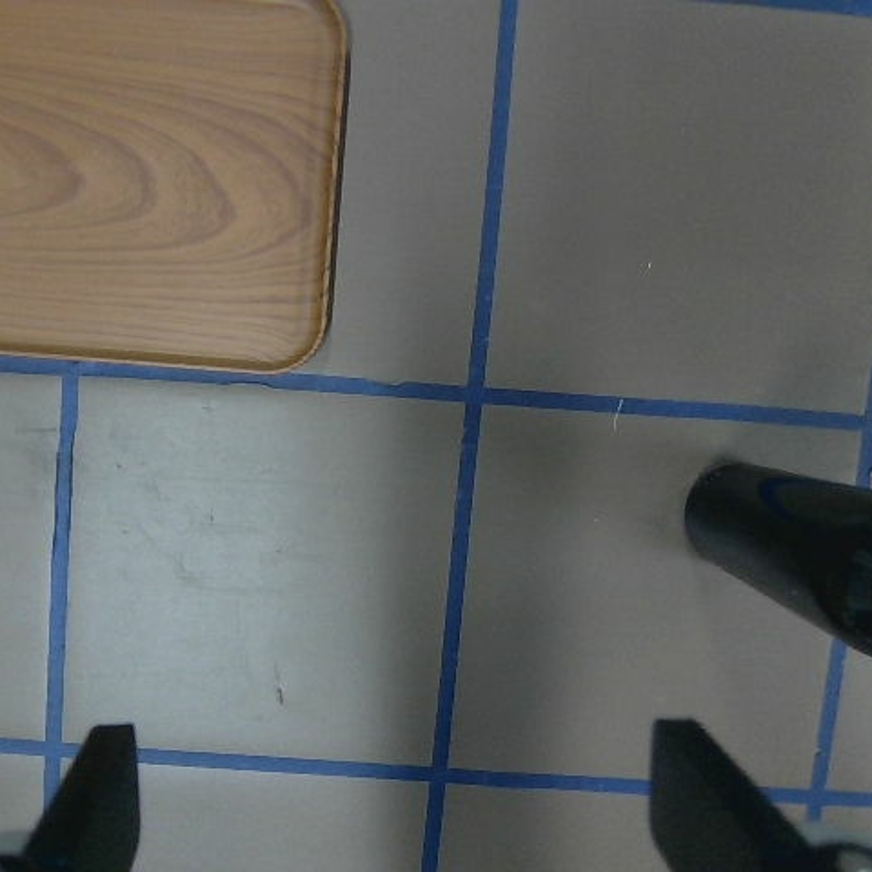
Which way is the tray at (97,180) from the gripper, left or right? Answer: Left.
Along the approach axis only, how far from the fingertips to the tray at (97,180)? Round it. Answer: 14 inches.
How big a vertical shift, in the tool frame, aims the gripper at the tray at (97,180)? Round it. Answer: 7 inches up.
